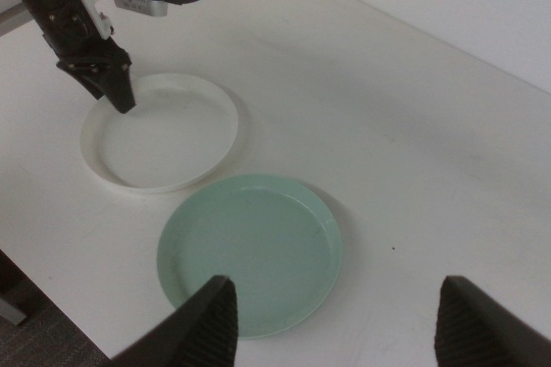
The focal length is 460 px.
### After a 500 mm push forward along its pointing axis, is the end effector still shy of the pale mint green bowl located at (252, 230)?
no

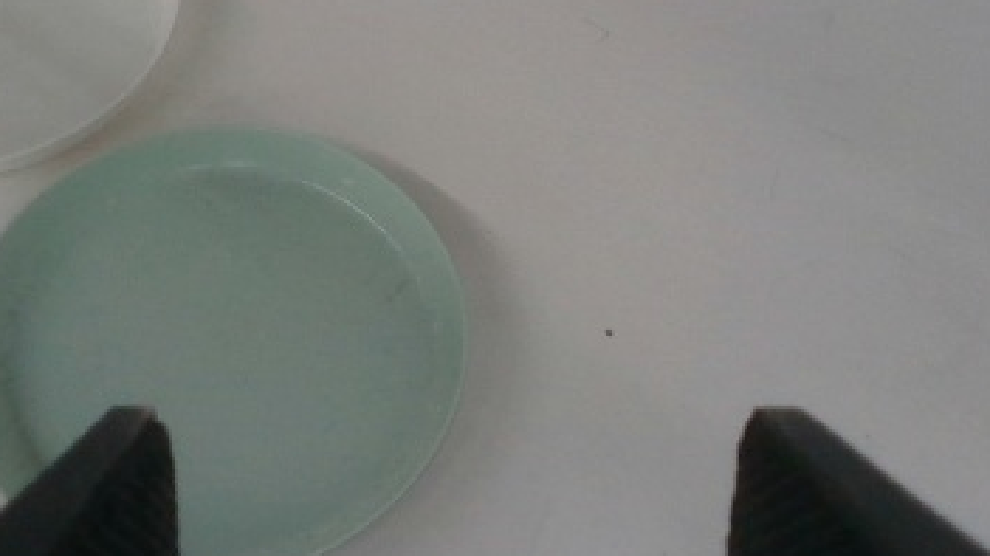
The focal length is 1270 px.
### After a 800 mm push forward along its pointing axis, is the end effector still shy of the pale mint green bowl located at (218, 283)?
no

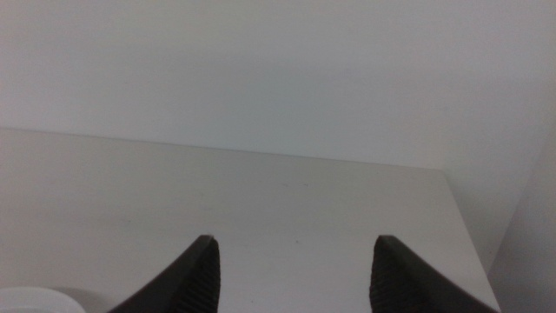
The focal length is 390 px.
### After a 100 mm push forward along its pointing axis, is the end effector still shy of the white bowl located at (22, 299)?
yes

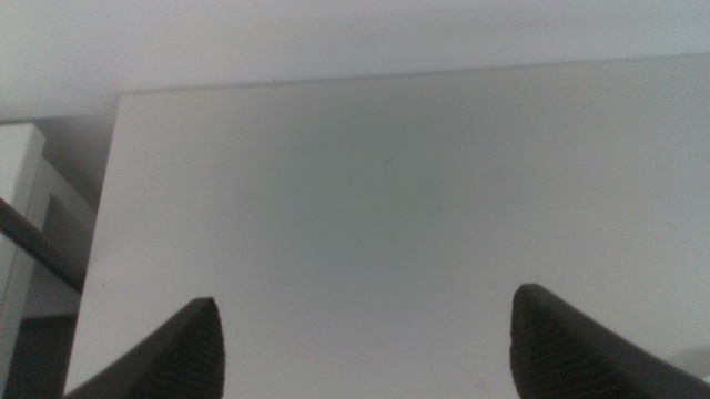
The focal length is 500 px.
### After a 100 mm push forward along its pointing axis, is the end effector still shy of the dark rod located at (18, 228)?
yes

